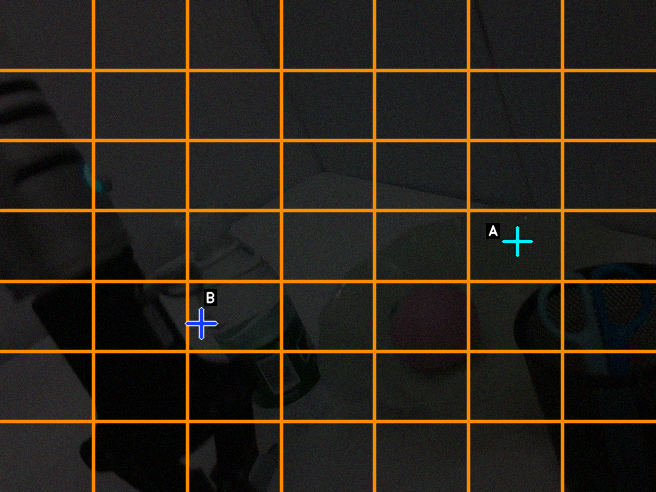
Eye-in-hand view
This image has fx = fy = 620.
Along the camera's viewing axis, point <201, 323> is 66.7 cm out.
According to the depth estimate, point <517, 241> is 49.9 cm from the camera.
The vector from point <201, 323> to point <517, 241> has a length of 34.5 cm.
